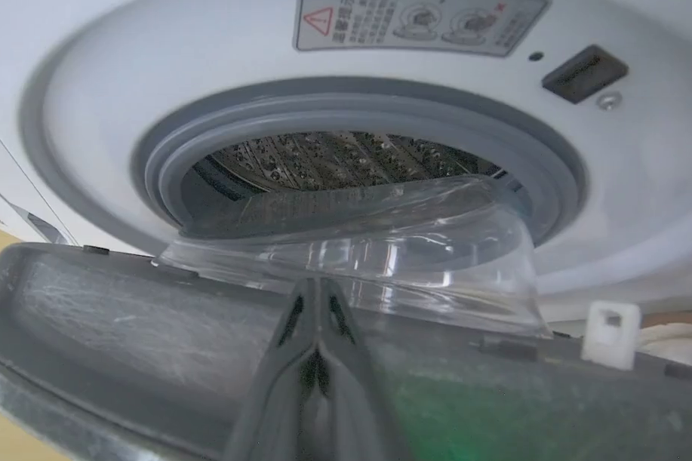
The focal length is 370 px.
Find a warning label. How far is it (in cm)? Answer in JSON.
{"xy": [481, 27], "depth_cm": 13.4}
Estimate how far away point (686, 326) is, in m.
0.339
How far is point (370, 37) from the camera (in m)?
0.143
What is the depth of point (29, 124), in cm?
20.1
